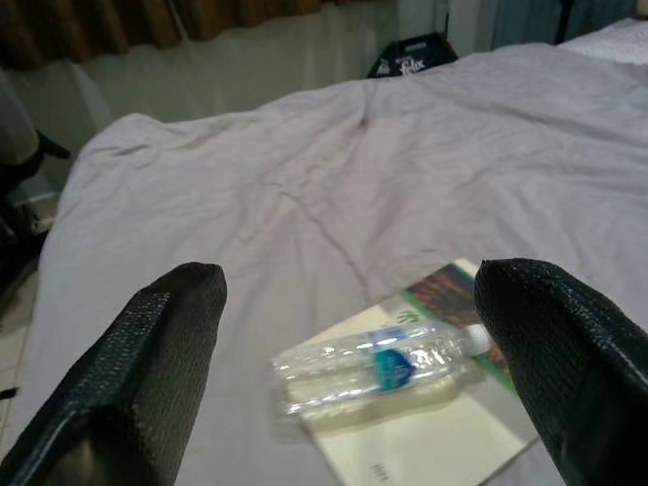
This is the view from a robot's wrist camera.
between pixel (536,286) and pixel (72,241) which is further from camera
pixel (72,241)
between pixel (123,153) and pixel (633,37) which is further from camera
pixel (633,37)
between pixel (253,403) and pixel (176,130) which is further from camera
pixel (176,130)
